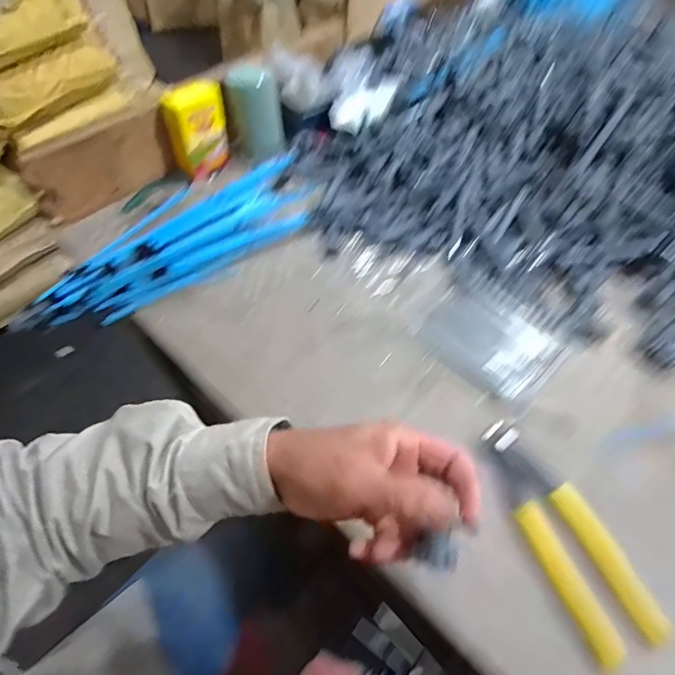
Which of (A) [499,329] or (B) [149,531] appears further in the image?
(A) [499,329]

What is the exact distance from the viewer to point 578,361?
0.417 meters

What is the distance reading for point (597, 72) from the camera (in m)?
0.518

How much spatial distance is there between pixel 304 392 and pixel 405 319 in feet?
0.441

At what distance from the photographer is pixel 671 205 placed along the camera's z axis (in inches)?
18.23

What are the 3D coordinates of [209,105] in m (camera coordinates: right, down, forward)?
(-0.166, -0.301, 0.568)

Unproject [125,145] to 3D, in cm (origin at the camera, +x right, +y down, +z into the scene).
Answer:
(-27.1, -24.6, 56.0)

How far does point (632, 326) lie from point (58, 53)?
1.516 metres

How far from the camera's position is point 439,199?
508 mm

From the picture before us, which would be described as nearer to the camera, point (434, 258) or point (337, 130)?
point (434, 258)

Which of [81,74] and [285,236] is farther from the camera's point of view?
[81,74]

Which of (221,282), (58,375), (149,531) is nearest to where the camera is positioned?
(149,531)

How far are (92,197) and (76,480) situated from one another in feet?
1.466

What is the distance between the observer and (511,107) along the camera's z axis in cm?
54.2

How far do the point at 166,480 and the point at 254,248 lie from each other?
316 mm

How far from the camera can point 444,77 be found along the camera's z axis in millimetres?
582

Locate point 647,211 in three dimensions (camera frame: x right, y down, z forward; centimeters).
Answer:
(33.1, -13.5, 46.7)

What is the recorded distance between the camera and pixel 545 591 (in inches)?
12.13

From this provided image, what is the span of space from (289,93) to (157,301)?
372 millimetres

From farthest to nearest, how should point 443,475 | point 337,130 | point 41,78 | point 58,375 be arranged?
point 58,375 → point 41,78 → point 337,130 → point 443,475

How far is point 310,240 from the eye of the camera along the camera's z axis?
0.526 m

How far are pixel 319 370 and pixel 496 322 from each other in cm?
19.1

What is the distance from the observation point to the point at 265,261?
0.512 m
